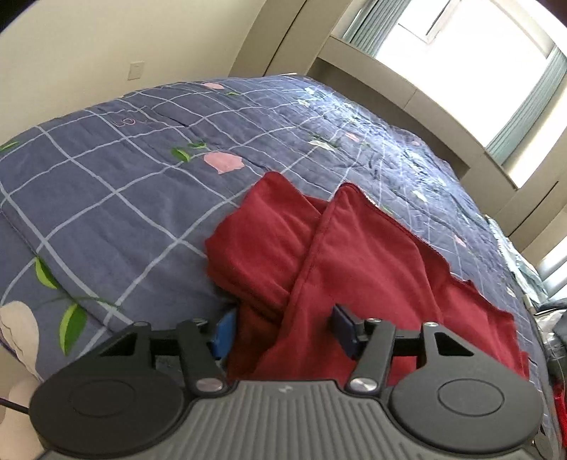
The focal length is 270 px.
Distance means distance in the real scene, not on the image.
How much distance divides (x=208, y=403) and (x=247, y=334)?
9.2 cm

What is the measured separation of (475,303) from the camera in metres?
0.300

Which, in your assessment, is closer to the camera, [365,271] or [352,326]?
[352,326]

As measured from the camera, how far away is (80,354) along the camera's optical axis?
0.312 ft

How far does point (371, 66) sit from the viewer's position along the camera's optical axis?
1392mm

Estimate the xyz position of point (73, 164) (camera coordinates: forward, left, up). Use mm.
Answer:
(159, 178, 68)

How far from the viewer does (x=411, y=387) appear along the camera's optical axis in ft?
0.180

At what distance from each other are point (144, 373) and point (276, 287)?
0.352ft

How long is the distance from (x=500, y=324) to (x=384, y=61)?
89.70 inches

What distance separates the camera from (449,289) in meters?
0.289

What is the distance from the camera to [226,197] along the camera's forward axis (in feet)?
0.729

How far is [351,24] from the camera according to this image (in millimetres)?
1508

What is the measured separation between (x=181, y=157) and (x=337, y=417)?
0.254 meters

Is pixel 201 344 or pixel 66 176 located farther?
pixel 66 176

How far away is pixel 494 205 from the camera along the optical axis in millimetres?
1589

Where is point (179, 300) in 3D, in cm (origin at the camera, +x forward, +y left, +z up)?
(14.3, 6.2, -3.3)

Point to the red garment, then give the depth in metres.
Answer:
[358,269], 0.205 metres

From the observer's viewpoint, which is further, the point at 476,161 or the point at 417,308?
the point at 476,161
